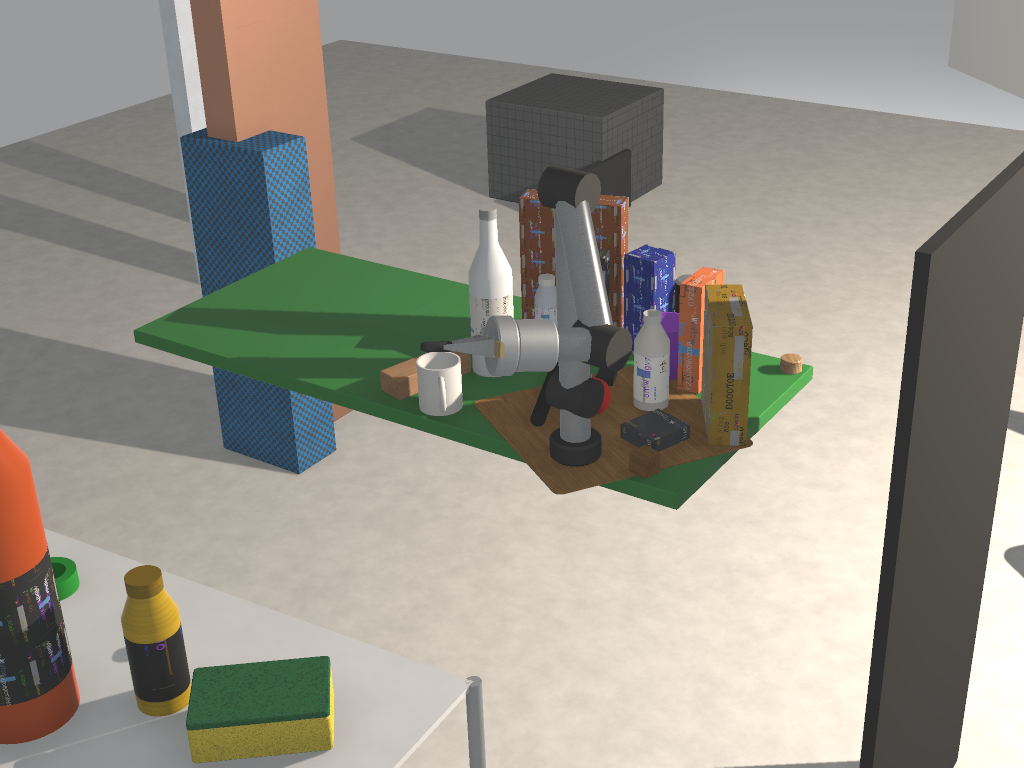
| the box at (655, 430) aperture needed | 0.09 metres |
| the bottle at (488, 282) distance from viewpoint | 2.36 metres |
